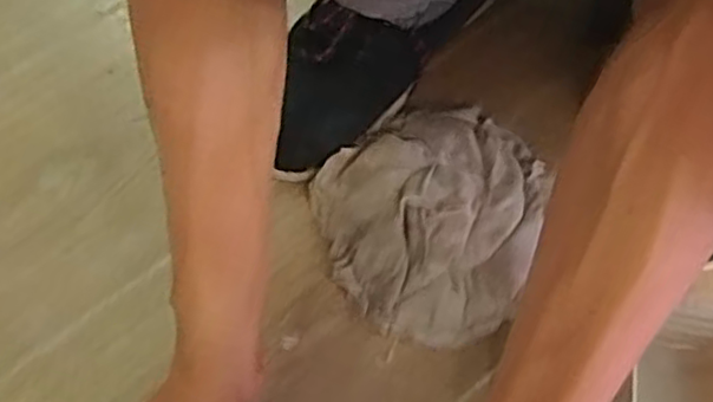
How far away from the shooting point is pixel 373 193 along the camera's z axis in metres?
0.524

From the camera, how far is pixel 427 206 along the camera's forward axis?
1.678 feet

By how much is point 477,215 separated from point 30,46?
375 mm

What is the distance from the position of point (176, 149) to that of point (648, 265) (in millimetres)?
225

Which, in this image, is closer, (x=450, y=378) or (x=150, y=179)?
(x=450, y=378)

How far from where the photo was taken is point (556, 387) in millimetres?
291

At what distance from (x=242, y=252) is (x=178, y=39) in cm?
11.7

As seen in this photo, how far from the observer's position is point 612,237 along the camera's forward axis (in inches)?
11.50

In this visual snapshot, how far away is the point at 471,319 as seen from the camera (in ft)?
1.650

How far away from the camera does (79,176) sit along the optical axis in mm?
551

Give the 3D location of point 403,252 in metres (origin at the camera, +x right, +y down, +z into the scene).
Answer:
(0.031, 0.035, 0.505)

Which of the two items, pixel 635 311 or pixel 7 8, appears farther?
pixel 7 8

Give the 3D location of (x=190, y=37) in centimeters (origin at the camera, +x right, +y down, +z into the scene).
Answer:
(-7.9, -7.8, 35.8)

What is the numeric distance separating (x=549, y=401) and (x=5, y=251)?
1.332 ft

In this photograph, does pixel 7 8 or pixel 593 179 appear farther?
pixel 7 8

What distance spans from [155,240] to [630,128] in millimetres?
351

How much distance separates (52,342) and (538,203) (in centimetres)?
34.7

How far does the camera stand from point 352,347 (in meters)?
0.504

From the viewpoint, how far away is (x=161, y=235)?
0.537 metres

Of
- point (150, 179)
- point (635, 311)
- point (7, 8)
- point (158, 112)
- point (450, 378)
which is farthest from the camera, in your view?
point (7, 8)

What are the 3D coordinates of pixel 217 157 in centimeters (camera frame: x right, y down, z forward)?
(-7.0, -2.2, 38.1)

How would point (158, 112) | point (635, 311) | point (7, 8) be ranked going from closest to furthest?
1. point (635, 311)
2. point (158, 112)
3. point (7, 8)

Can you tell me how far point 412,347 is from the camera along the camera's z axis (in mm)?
503
